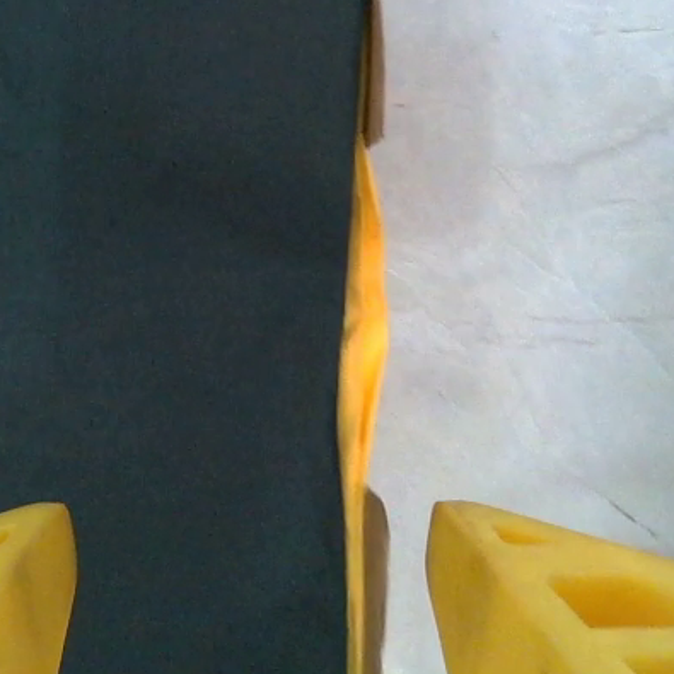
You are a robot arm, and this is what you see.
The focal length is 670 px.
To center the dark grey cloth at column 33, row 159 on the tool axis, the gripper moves 49 millimeters to the left and 31 millimeters up.
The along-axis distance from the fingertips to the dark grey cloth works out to 84 millimeters.
